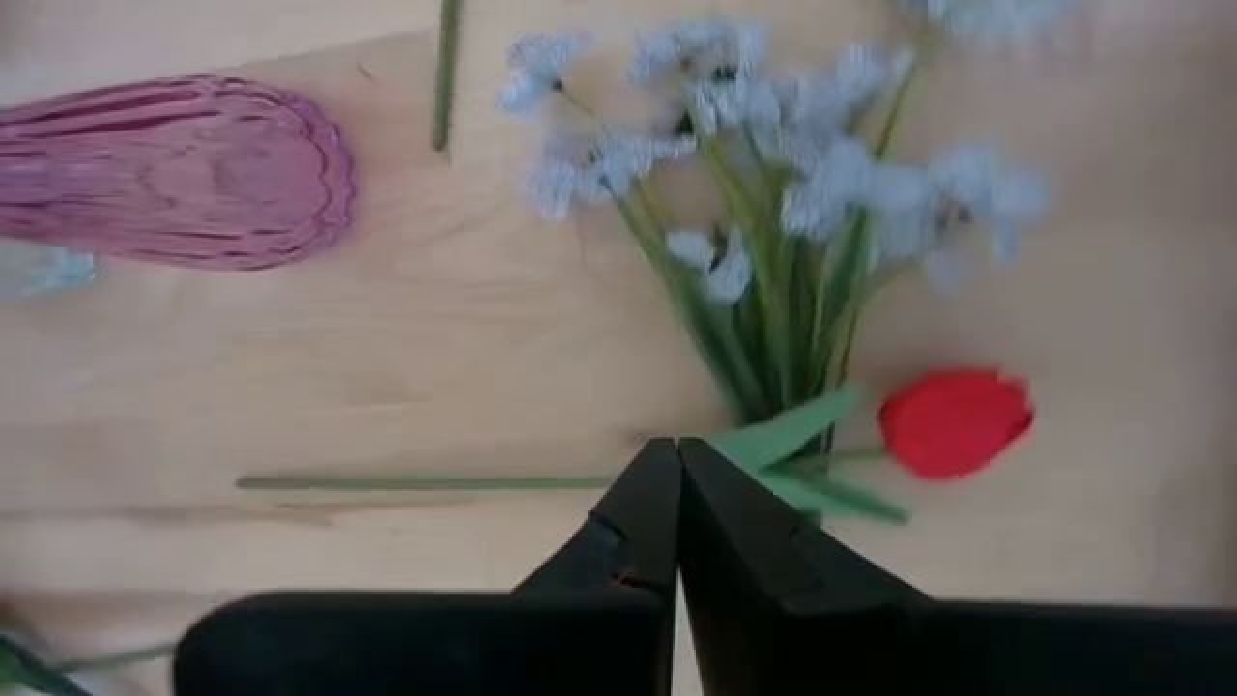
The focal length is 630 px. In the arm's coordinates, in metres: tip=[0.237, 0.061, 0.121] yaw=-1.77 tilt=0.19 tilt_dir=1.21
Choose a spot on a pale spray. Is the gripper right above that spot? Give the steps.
Pale spray: pixel (776, 134)
Where the gripper would land: (715, 294)
Offset right in the picture ≈ 0.018 m
Offset up in the picture ≈ 0.055 m
Picture right, in the arm's axes = (cos(yaw), sin(yaw)) = (cos(-1.77), sin(-1.77)) = (-0.198, -0.980)
Picture up, in the arm's axes = (-sin(yaw), cos(yaw)) = (0.980, -0.198)
Move = offset right × picture right + offset up × picture up = 0.018 × (-0.198, -0.980) + 0.055 × (0.980, -0.198) = (0.050, -0.029) m
New position = tip + move = (0.237, 0.061) + (0.050, -0.029) = (0.287, 0.032) m
Distance to move = √(0.050² + (-0.029)²) = 0.058 m
Lined up (within 0.02 m)? 0.058 ≥ 0.02, so no
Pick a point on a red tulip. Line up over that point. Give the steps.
Red tulip: pixel (959, 420)
Where the gripper would land: (715, 294)
Offset right in the picture ≈ 0.083 m
Offset up in the picture ≈ -0.035 m
Picture right, in the arm's axes = (cos(yaw), sin(yaw)) = (cos(-1.77), sin(-1.77)) = (-0.198, -0.980)
Picture up, in the arm's axes = (-sin(yaw), cos(yaw)) = (0.980, -0.198)
Move = offset right × picture right + offset up × picture up = 0.083 × (-0.198, -0.980) + (-0.035) × (0.980, -0.198) = (-0.051, -0.074) m
New position = tip + move = (0.237, 0.061) + (-0.051, -0.074) = (0.186, -0.013) m
Distance to move = √((-0.051)² + (-0.074)²) = 0.090 m
Lined up to begin with (within 0.02 m)? 0.090 ≥ 0.02, so no
